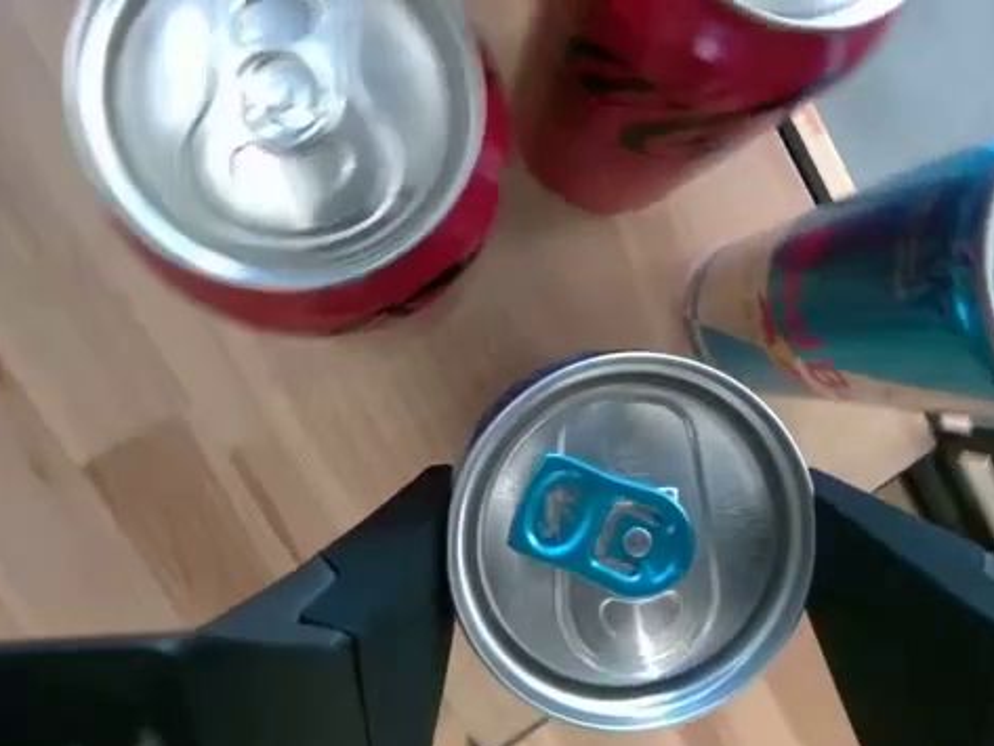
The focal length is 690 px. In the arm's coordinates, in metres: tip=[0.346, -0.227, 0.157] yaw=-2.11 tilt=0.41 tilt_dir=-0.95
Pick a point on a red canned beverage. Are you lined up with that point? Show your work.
Red canned beverage: pixel (660, 76)
Going straight down, the gripper lands at: (642, 496)
Offset right in the image: about 0.007 m
Offset up in the image: about 0.073 m
Image right, in the arm's axes = (cos(yaw), sin(yaw)) = (cos(-2.11), sin(-2.11)) = (-0.513, -0.858)
Image up, in the arm's axes = (-sin(yaw), cos(yaw)) = (0.858, -0.513)
Move = offset right * image right + offset up * image up = 0.007 * (-0.513, -0.858) + 0.073 * (0.858, -0.513) = (0.059, -0.043) m
Target = tip + move = (0.346, -0.227) + (0.059, -0.043) = (0.405, -0.270) m
Length of the move = sqrt(0.059^2 + (-0.043)^2) = 0.073 m
Lined up (within 0.02 m)? 0.073 >= 0.02, so no
